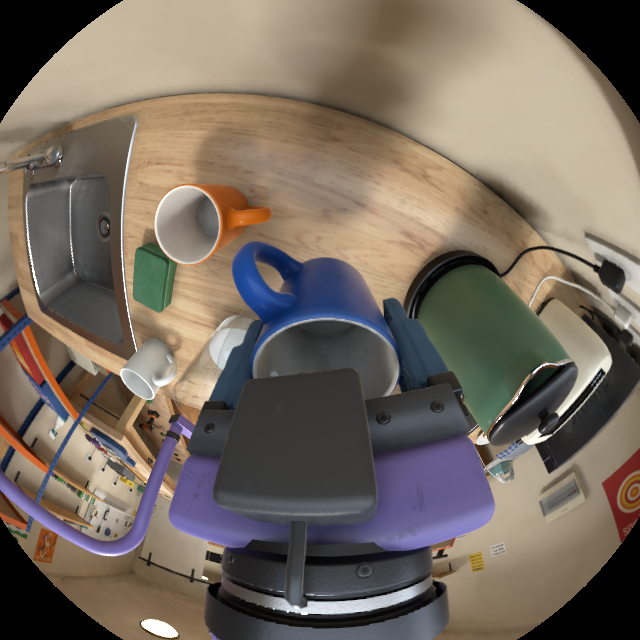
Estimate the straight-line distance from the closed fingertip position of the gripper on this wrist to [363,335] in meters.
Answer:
0.036

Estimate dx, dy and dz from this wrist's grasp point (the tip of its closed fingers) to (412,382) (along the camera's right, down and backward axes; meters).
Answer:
(0.035, 0.022, 0.072)

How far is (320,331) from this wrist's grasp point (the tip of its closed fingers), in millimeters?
46

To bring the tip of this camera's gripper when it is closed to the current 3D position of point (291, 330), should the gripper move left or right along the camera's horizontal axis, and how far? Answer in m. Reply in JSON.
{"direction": "left", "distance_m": 0.028}

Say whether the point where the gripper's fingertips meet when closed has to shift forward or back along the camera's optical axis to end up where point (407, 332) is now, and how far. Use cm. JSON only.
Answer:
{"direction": "back", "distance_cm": 4.8}

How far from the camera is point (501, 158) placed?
5.04 inches

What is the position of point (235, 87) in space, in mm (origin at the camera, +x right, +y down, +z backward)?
(-99, -272, -150)

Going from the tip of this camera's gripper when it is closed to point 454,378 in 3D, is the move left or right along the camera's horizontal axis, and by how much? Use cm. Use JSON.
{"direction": "right", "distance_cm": 5.0}

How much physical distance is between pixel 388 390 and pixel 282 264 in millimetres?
106

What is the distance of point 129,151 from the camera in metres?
0.181

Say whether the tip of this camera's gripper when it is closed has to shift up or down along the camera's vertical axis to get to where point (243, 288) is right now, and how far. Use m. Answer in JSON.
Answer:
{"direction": "up", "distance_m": 0.019}

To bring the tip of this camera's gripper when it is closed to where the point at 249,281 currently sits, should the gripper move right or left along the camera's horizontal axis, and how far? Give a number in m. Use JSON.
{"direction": "left", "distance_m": 0.036}

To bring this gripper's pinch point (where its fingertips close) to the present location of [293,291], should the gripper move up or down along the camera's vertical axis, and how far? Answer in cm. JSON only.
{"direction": "up", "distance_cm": 2.0}

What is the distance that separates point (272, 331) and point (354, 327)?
111 millimetres

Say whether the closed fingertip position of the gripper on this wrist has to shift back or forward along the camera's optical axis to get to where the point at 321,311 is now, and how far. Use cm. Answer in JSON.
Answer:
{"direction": "back", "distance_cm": 6.5}

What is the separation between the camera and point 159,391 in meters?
0.450

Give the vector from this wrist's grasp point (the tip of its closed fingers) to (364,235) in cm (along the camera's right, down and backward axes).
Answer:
(5.2, -11.1, -11.1)

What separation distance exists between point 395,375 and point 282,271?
102 mm

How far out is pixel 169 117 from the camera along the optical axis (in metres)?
0.168

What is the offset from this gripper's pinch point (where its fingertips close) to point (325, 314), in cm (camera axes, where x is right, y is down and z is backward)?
(-0.2, -0.6, 6.6)
